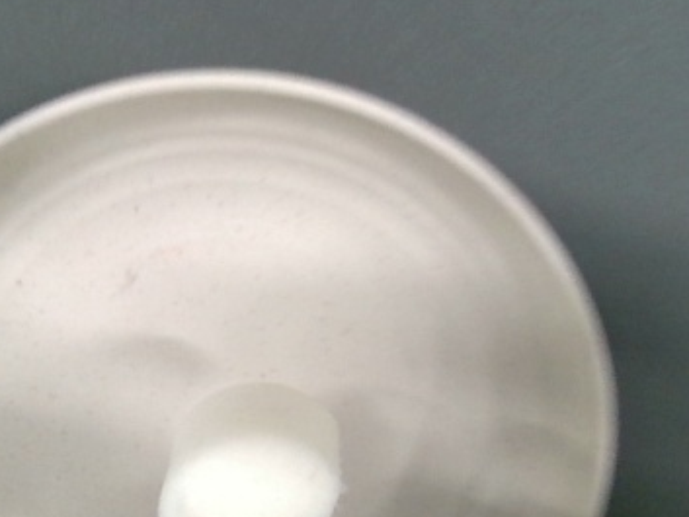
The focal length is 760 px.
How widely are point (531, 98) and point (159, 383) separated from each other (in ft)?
0.405

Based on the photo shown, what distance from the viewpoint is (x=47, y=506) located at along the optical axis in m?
0.206

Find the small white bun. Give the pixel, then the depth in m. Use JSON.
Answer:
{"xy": [248, 496], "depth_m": 0.130}

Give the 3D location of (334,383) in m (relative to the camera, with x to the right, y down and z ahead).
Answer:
(-0.003, 0.034, 0.207)

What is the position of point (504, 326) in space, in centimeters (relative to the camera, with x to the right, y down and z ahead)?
(4.1, 1.8, 20.0)

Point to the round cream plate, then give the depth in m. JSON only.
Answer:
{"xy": [211, 262], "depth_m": 0.196}

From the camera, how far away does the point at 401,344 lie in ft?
0.673

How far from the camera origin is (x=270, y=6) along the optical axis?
0.184m

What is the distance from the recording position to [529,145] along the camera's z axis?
0.200 metres

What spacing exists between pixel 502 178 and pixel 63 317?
0.396 ft

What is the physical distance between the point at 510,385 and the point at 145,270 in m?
0.102

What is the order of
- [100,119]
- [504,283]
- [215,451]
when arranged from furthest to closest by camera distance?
1. [504,283]
2. [100,119]
3. [215,451]

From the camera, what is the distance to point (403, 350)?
0.675ft

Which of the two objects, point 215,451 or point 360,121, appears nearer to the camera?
point 215,451

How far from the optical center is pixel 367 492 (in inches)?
8.50

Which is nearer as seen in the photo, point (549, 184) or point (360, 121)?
point (360, 121)

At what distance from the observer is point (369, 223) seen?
194mm

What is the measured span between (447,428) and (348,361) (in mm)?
34

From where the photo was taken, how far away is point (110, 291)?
195mm
